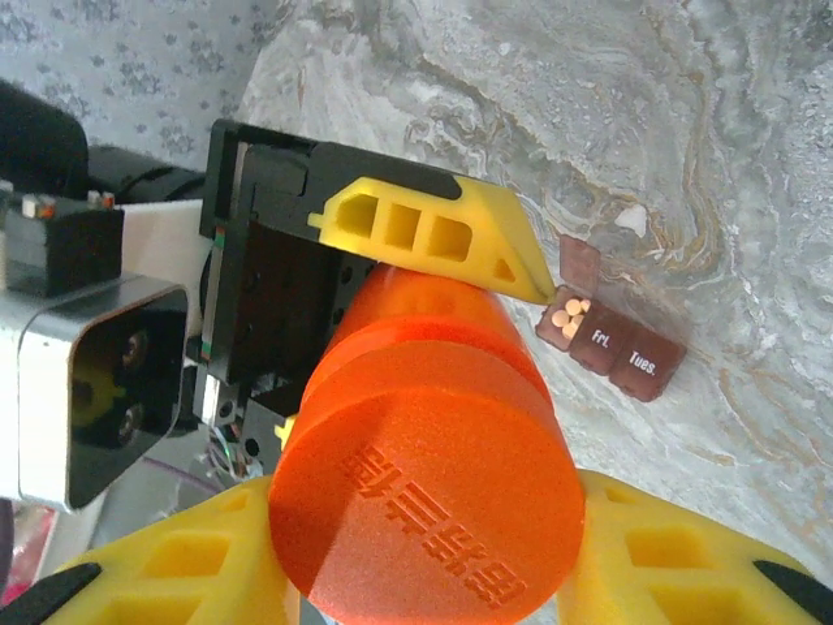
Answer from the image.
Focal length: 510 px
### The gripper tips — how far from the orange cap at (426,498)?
0.020 m.

